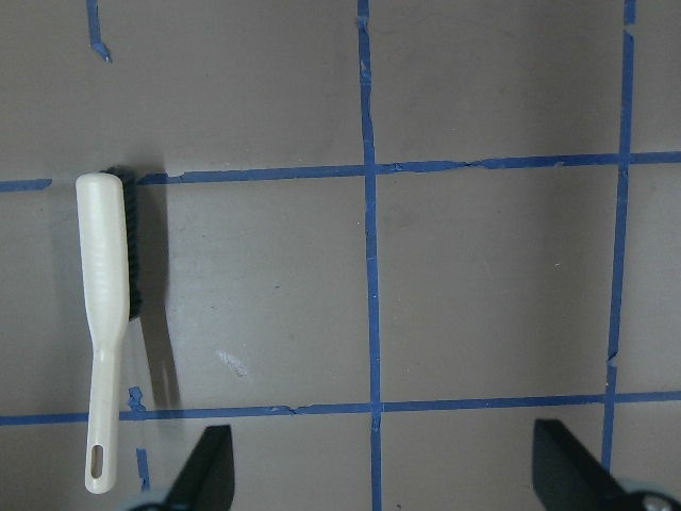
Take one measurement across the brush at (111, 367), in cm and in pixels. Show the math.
Real span ~ 26.3 cm
Opposite edges: (106, 171), (115, 474)
Span in the image = sqrt((115 - 106)**2 + (474 - 171)**2) = 303 px
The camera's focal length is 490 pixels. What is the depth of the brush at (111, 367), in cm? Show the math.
Depth = focal length * real span / span in the image = 490 * 26.3 / 303 = 42.5 cm
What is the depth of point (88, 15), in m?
0.441
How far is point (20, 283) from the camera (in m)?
0.485
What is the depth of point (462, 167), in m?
0.462
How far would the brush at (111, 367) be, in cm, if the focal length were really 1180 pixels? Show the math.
Depth = focal length * real span / span in the image = 1180 * 26.3 / 303 = 102.4 cm
